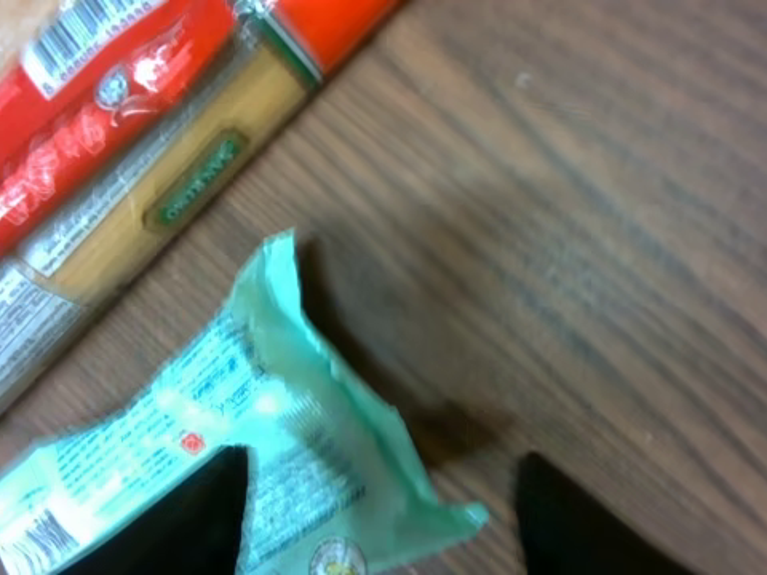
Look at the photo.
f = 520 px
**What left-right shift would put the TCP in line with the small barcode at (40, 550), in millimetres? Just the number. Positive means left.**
88

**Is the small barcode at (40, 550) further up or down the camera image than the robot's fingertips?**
down

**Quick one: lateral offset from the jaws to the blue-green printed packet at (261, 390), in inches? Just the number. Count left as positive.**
1.0

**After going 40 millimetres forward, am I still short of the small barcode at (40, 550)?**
no

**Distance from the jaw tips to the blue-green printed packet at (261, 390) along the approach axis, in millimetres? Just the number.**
21

